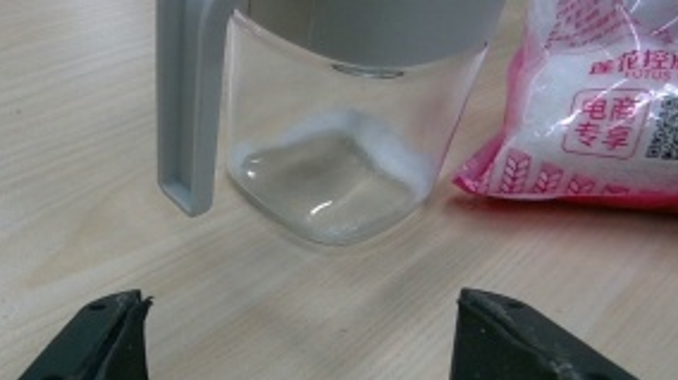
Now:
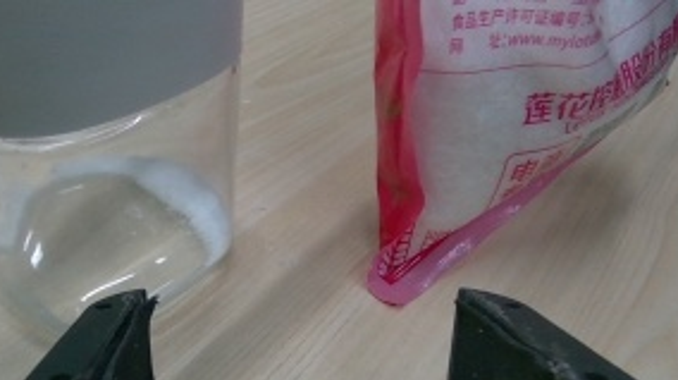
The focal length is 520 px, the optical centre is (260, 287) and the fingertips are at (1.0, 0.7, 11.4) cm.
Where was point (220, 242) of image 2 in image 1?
[424, 187]
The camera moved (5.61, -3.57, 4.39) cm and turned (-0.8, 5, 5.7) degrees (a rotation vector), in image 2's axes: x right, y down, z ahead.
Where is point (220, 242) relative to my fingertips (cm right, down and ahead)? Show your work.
In image 1: (424, 187)
Lens distortion: small
Without the rotation = (424, 187) rotated by (0.8, -5, -5.7) degrees = (365, 168)
Parallax in x = 365 - 220 = 145 px
Pixels from centre = 365 - 260 = 105 px
Depth = (focal length * move right - pixels from centre * move ahead) / parallax = (520 * 5.61 - 105 * 4.39) / 145 = (2917.2 - 460.95) / 145 = 2456.25 / 145 = 16.9 cm
Right of the camera = (x - centre x) * depth / focal length = (220 - 260) * 16.9 / 520 = -1.3 cm
Down from the camera = (y - centre y) * depth / focal length = (242 - 287) * 16.9 / 520 = -1.5 cm
From the fingertips = (right, down, depth) - fingertips = (-1.3, -1.5, 16.9) - (1.0, 0.7, 11.4) = (-2.3, -2.2, 5.5) cm
Between the fingers? no
